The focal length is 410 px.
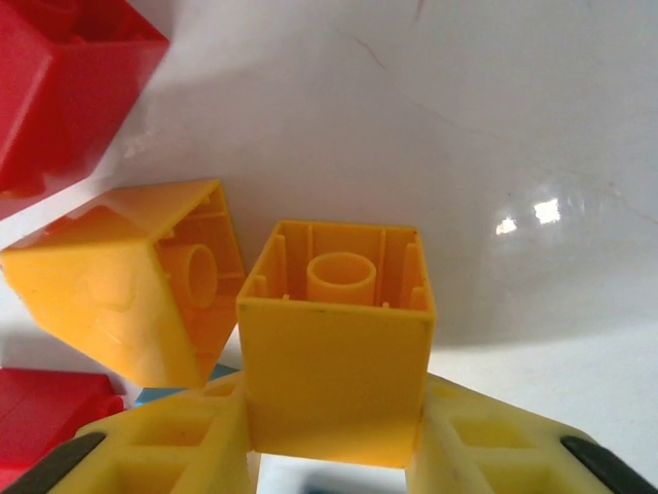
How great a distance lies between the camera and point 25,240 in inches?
2.72

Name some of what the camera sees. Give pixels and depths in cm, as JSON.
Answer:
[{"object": "yellow square lego", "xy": [338, 350], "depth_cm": 7.1}]

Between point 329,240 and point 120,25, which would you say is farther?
point 329,240

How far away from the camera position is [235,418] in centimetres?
6.9

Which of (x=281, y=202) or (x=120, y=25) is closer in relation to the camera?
(x=120, y=25)

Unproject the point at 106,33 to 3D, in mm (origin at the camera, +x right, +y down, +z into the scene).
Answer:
(-34, -33, 62)

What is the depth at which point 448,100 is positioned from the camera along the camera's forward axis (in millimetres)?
75

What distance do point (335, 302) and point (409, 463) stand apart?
3.7cm

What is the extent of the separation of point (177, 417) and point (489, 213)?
2.85 inches

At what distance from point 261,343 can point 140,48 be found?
55 mm

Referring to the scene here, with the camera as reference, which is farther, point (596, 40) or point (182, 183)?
point (182, 183)

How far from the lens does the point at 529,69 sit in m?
0.071

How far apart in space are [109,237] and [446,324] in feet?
0.248

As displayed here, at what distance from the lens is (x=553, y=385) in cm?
10.3

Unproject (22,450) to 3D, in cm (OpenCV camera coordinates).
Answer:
(-7.8, 5.2, 10.2)

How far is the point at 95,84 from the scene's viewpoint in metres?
0.063

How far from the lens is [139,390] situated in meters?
0.127

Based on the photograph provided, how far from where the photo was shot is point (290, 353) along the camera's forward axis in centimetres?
7.2
